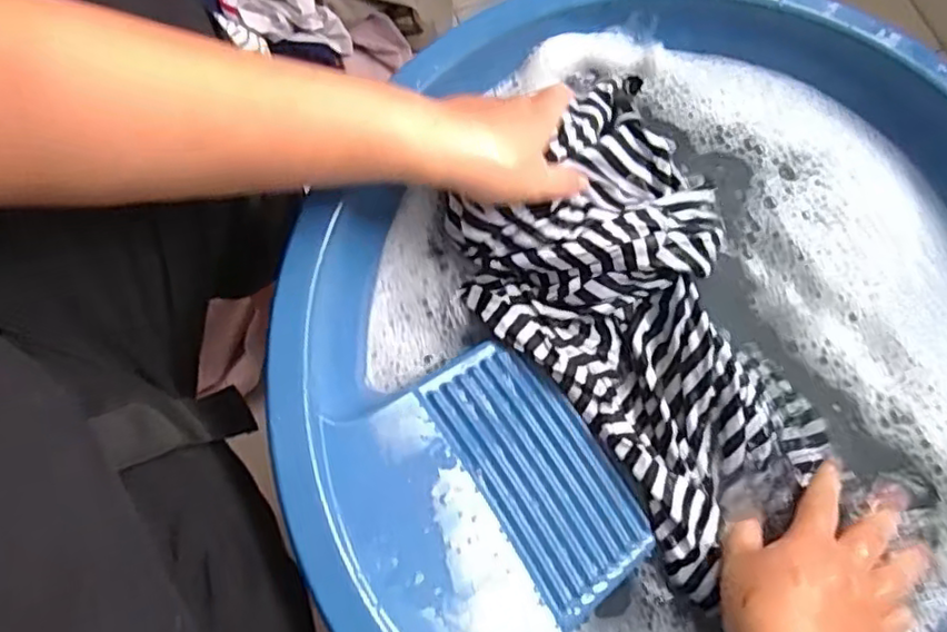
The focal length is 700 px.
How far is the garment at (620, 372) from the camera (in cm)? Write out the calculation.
Endpoints: (443, 198), (718, 580)
Physical span ≈ 29.6 cm
Span in the image = √((718 − 443)² + (580 − 198)²) = 471 px
Distance from the camera = focal length × physical span / span in the image = 700 × 29.6 / 471 = 44.0 cm
